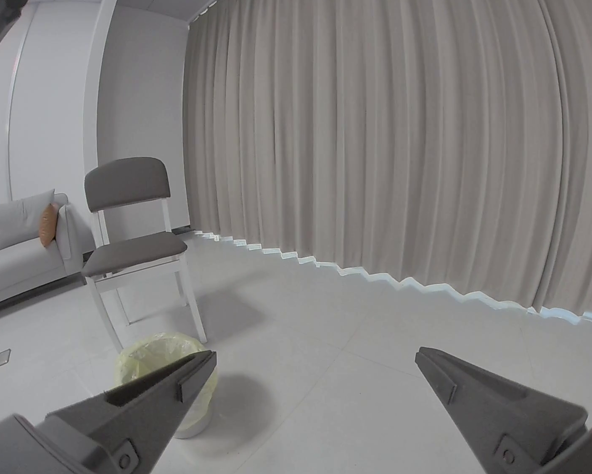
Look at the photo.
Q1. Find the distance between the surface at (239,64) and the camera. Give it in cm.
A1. Around 174.9 centimetres.

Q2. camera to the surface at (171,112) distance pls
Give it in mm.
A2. Around 2330 millimetres.

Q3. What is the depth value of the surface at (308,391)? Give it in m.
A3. Around 0.622 metres.

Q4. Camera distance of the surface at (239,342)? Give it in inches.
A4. Around 34.2 inches.

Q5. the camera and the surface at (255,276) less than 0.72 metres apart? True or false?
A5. False.

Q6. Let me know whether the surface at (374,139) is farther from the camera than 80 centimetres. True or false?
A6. True.

